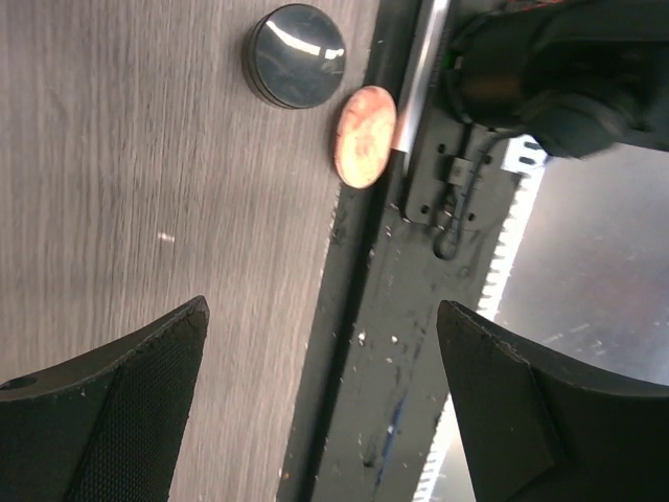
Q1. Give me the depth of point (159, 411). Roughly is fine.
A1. Point (159, 411) sits 11 centimeters from the camera.

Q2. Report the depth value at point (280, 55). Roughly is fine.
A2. The photo places point (280, 55) at a depth of 18 centimeters.

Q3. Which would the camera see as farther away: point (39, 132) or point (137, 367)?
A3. Between point (39, 132) and point (137, 367), the one lying at greater depth is point (39, 132).

